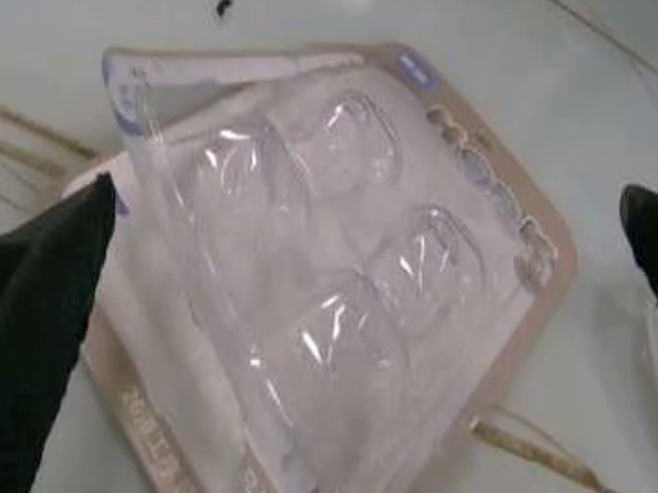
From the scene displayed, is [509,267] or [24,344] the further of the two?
[509,267]

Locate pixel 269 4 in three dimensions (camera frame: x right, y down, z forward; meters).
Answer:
(-0.024, -0.072, 0.230)

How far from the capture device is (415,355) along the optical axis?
17.1cm

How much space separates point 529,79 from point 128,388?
0.784 feet

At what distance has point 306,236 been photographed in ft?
0.555

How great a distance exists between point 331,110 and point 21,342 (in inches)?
5.08

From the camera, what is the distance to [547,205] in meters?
0.237

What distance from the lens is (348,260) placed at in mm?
174

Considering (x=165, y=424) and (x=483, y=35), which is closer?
(x=165, y=424)

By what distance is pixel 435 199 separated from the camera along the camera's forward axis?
0.671 ft

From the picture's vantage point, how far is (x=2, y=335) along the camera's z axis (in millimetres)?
75

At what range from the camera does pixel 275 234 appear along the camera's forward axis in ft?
0.539

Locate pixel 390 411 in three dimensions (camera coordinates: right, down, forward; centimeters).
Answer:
(1.6, 3.2, 15.8)

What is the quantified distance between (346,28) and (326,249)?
99mm

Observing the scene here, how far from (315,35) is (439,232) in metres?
0.079

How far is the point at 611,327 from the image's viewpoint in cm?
22.1

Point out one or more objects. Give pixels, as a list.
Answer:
- clear blister pack (329,296)

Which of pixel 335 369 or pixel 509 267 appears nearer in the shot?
pixel 335 369
